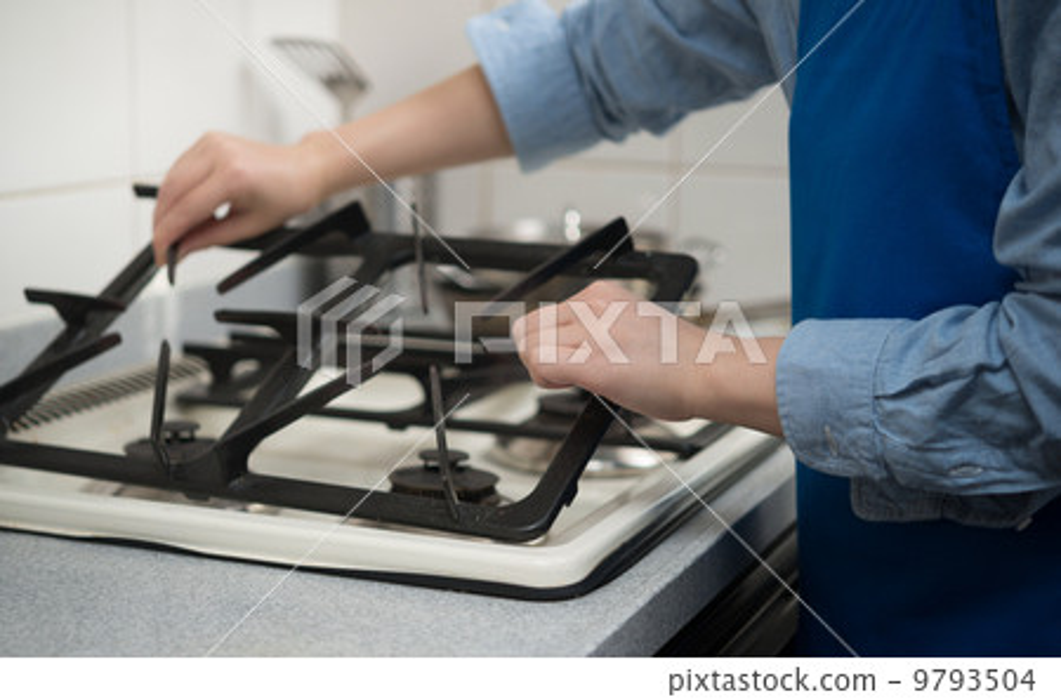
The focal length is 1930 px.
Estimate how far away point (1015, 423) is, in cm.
113.8
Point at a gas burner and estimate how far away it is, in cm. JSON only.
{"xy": [604, 453], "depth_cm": 142.4}
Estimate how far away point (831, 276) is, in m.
1.268
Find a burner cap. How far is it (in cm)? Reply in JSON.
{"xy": [435, 484], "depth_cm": 125.9}
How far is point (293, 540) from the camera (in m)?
1.188
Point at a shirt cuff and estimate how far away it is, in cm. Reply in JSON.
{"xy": [833, 394], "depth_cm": 116.6}
